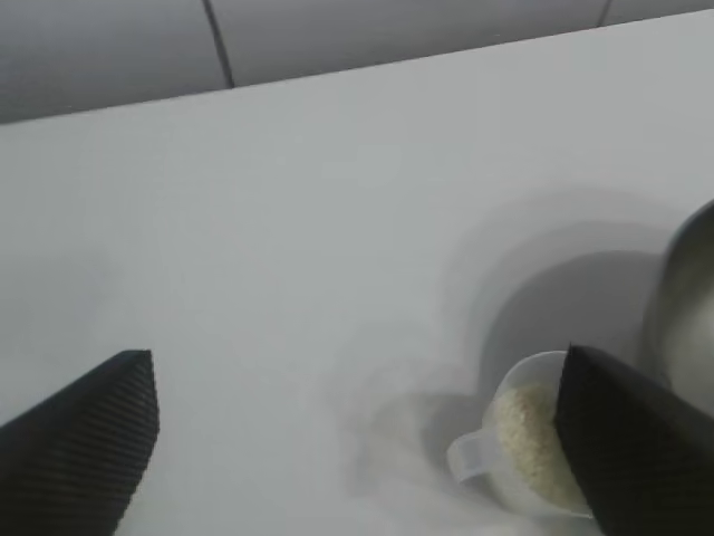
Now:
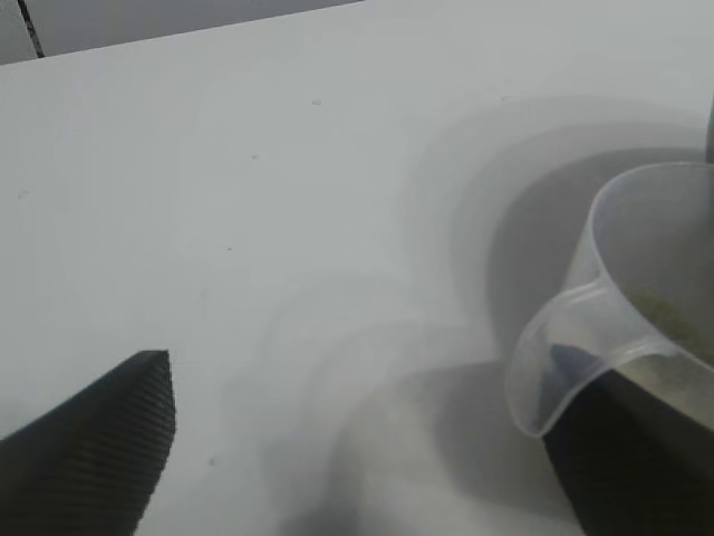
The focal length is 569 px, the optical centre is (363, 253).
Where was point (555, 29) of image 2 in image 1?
[636, 109]
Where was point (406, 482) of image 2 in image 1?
[393, 441]
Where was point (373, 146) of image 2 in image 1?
[445, 203]
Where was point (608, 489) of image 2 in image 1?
on the gripper
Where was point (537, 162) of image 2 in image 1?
[558, 245]
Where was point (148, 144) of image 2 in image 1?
[296, 169]
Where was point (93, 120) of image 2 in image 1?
[263, 139]
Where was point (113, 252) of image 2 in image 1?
[263, 254]
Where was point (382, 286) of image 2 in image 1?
[416, 318]
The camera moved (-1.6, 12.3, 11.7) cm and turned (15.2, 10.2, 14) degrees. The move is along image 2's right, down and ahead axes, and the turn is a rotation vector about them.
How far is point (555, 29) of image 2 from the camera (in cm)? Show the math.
In image 1: (636, 109)
Lens distortion: small
Corrected for the turn = (636, 109) rotated by (-15.2, -10.2, -14) degrees = (492, 222)
Disparity in y = 222 - 29 = 193 px
Pixels from centre = 222 - 253 = -31 px
Depth = (focal length * move down - pixels from centre * move ahead) / disparity = (569 * 12.3 - (-31) * 11.7) / 193 = (6998.7 - (-362.7)) / 193 = 7361.4 / 193 = 38.1 cm
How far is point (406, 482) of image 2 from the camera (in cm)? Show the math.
In image 1: (393, 441)
Lens distortion: small
Corrected for the turn = (393, 441) rotated by (-15.2, -10.2, -14) degrees = (360, 625)
Disparity in y = 625 - 482 = 143 px
Pixels from centre = 625 - 253 = 372 px
Depth = (focal length * move down - pixels from centre * move ahead) / disparity = (569 * 12.3 - 372 * 11.7) / 143 = (6998.7 - 4352.4) / 143 = 2646.3 / 143 = 18.5 cm
